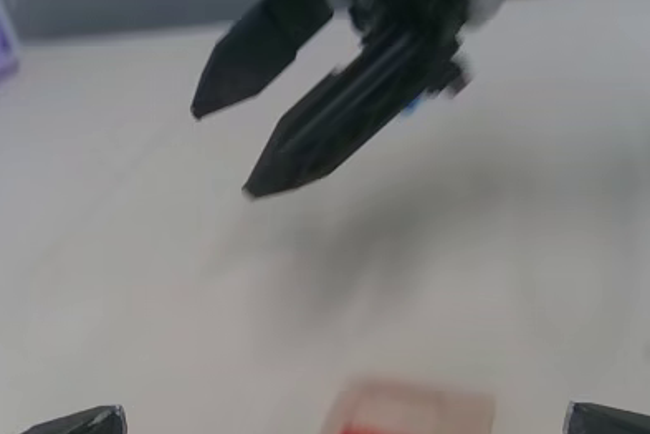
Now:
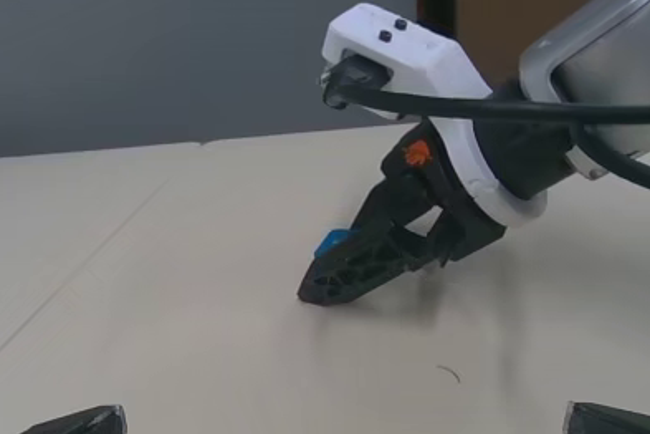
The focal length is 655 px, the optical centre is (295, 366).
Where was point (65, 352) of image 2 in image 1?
[181, 170]
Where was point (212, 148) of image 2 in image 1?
hidden
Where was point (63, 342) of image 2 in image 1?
[178, 163]
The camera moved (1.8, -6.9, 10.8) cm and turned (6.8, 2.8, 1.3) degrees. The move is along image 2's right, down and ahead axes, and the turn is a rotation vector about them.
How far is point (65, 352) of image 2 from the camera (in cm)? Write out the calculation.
In image 1: (181, 170)
Lens distortion: small
Without the rotation = (181, 170) rotated by (-6.8, -2.8, -1.3) degrees = (148, 254)
Shift in y = 254 - 352 = -98 px
Pixels from centre = 254 - 366 = -112 px
Depth = (focal length * move down - pixels from centre * move ahead) / shift = (655 * (-6.9) - (-112) * 10.8) / (-98) = (-4519.5 - (-1209.6)) / (-98) = -3309.9 / (-98) = 33.8 cm
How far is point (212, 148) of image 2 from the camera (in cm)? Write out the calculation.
In image 1: hidden, so can't triangulate
Estimated depth ~ 56.8 cm
